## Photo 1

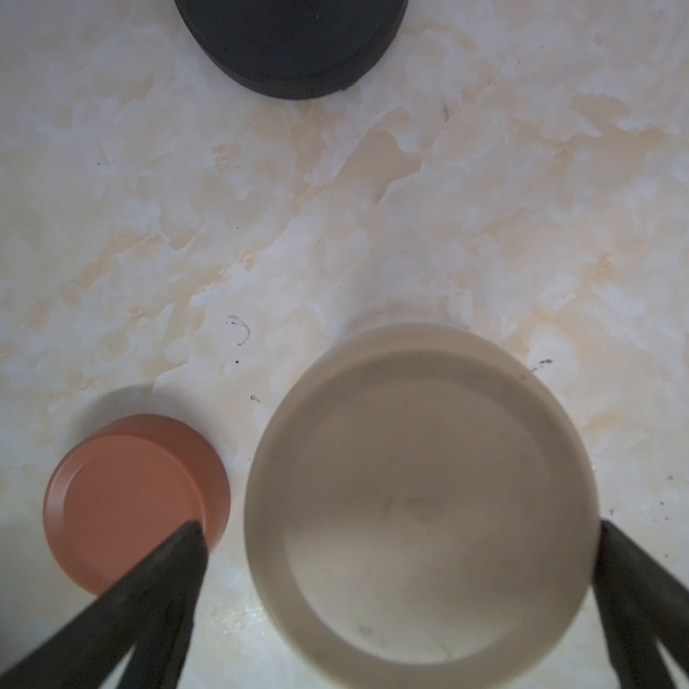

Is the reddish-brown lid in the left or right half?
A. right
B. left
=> B.
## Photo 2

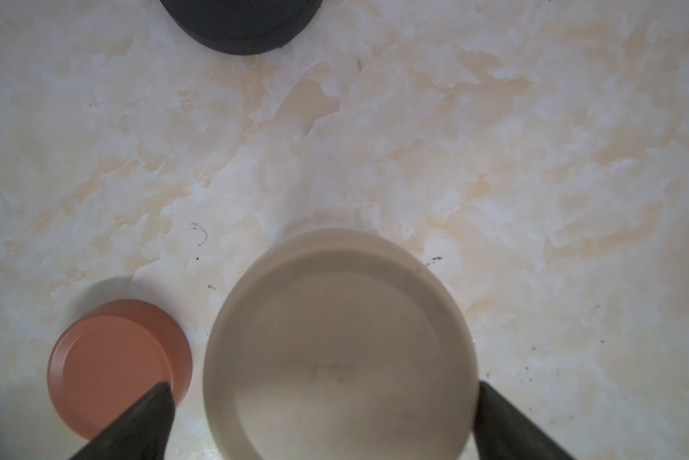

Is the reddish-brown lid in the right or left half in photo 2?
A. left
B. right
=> A.
